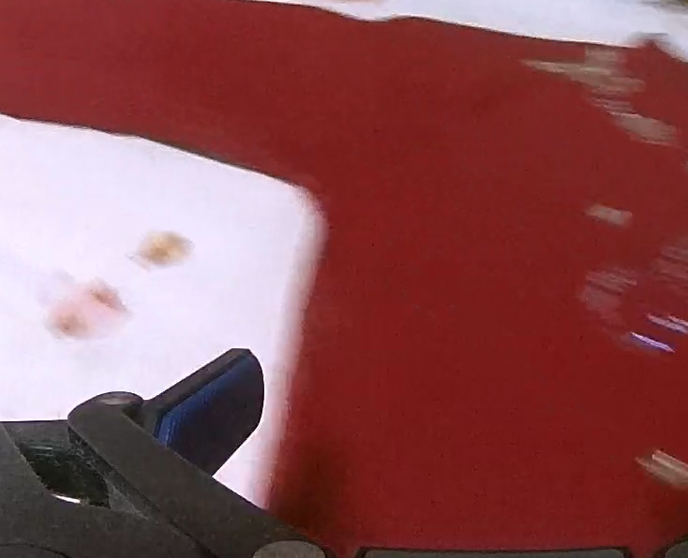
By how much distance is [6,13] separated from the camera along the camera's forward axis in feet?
1.123

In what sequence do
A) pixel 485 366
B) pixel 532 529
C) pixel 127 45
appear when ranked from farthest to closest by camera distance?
pixel 127 45 > pixel 485 366 > pixel 532 529

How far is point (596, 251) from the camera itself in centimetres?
27.7

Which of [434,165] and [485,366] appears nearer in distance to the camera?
[485,366]

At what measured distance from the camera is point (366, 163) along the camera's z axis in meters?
0.295

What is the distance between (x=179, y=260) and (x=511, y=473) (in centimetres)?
13.8

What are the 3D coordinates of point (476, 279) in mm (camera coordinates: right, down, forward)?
(49, 0, 258)

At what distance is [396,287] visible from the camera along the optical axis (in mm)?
251

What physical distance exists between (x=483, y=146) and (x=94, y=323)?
0.620 feet

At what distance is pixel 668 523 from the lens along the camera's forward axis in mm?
194

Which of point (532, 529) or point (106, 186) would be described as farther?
point (106, 186)

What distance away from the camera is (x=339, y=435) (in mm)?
208

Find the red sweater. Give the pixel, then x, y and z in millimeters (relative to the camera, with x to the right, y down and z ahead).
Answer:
(495,216), at (62, -26, 284)

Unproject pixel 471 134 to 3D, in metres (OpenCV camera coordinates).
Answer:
(0.059, -0.068, 0.318)

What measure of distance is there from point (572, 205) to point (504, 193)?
0.031 metres

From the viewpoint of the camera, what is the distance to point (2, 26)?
1.093 ft

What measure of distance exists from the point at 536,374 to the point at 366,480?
7.3 cm

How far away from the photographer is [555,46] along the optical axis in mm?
392
